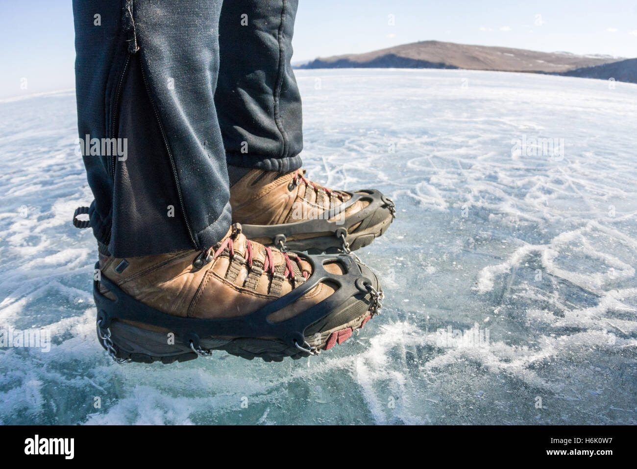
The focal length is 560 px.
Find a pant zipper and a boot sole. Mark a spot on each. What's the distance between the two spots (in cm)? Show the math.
Pant zipper: at (170, 158), depth ~ 52.0 cm
Boot sole: at (238, 347), depth ~ 59.9 cm
Difference in the image plane ~ 19.8 cm
Depth difference = 59.9 - 52.0 = 7.9 cm
Total distance = sqrt(difference in the image plane**2 + depth difference**2) = sqrt(19.8**2 + 7.9**2) = 21.3 cm
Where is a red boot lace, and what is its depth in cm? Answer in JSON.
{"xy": [268, 258], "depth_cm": 63.7}
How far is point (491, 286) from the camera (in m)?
0.771
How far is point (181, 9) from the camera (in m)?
0.493
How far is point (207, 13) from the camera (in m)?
0.517
